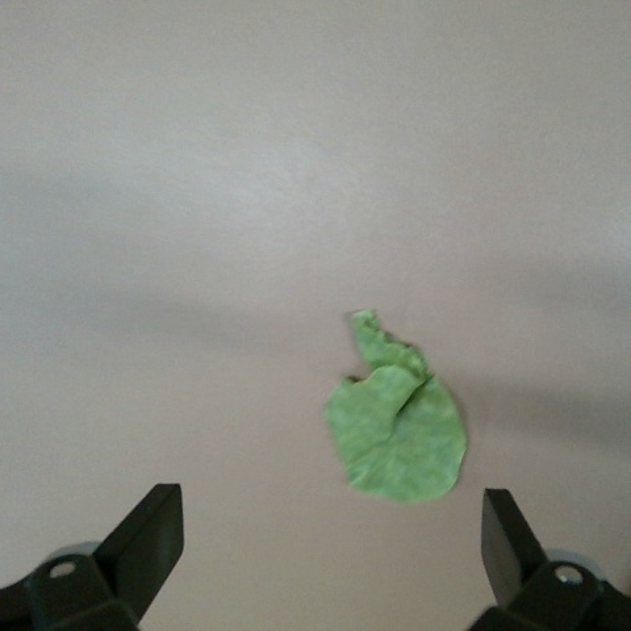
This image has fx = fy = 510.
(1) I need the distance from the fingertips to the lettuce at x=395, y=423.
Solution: 0.226m
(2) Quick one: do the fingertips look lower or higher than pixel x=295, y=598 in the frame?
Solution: higher
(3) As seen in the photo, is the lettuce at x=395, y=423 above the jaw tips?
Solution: yes
